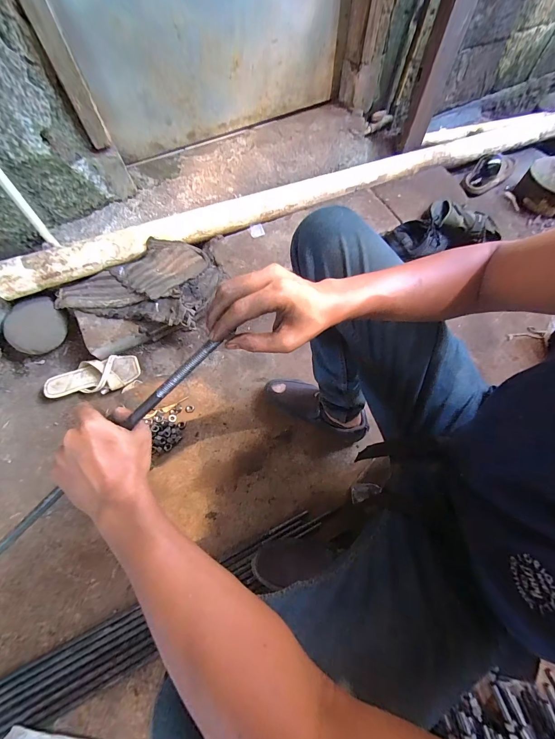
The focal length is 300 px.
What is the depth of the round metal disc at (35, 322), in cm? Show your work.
Opposite edges: (2, 326), (67, 326)
Real span ≈ 18.1 cm
Span in the image = 67 − 2 = 65 px
Depth = focal length × real span ÷ span in the image = 300 × 18.1 ÷ 65 = 83.5 cm
